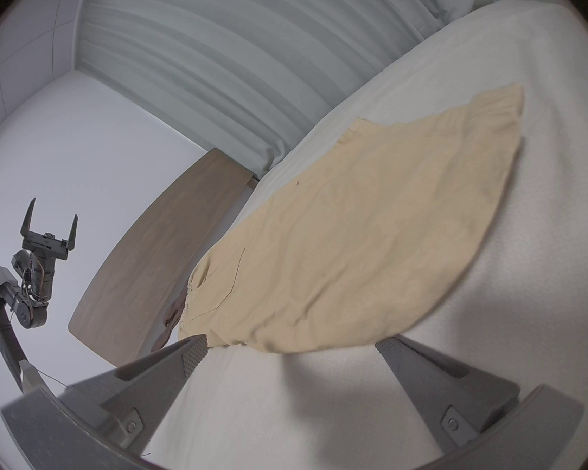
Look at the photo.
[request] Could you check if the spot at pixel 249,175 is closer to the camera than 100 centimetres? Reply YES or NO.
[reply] NO.
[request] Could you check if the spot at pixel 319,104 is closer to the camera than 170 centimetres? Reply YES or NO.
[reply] YES.
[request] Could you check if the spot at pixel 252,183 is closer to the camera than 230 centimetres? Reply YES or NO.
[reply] YES.
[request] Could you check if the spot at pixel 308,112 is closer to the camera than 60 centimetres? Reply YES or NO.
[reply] NO.
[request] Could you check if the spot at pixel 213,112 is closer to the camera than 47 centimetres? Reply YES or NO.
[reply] NO.
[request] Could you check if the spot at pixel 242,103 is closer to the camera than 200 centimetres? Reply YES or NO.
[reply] YES.
